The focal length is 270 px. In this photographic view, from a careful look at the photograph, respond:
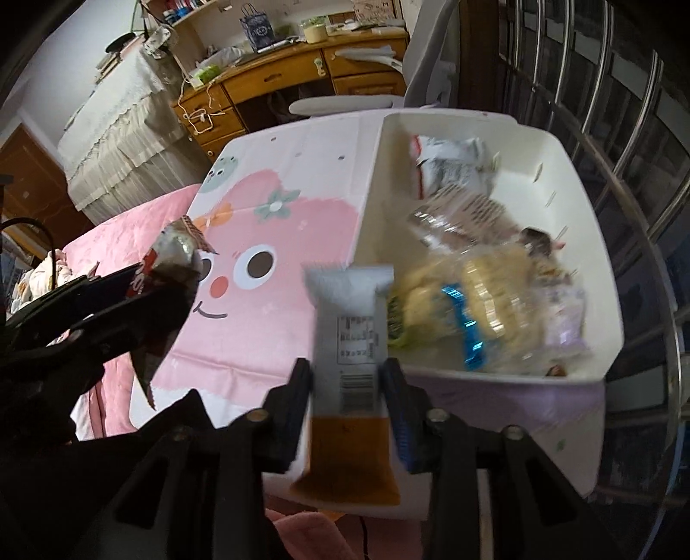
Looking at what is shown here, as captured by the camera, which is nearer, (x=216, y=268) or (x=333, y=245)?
(x=333, y=245)

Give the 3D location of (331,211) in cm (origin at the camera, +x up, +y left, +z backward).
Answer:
(11.7, 2.0, -35.0)

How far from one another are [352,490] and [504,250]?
211mm

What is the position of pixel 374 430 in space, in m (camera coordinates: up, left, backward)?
(-0.059, -0.013, -0.105)

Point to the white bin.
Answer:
(604, 276)

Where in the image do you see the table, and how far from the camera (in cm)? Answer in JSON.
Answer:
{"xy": [302, 142], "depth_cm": 44.4}

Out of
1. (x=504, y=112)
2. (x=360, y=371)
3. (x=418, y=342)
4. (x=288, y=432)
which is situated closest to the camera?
(x=288, y=432)

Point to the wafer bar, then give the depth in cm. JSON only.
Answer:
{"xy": [349, 340], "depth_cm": 12.0}

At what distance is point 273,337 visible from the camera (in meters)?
0.295

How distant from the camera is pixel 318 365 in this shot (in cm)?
11.7

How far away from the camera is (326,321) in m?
0.124

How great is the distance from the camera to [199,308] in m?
0.339

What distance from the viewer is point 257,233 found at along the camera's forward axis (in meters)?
0.367

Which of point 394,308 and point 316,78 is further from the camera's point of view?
point 316,78

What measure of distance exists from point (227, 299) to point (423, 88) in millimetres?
625

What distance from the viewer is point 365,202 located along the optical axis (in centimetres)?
22.6

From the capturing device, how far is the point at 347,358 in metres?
0.118

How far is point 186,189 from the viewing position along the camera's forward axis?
708mm

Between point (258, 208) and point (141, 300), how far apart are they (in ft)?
1.160

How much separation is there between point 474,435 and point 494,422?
18.7 cm
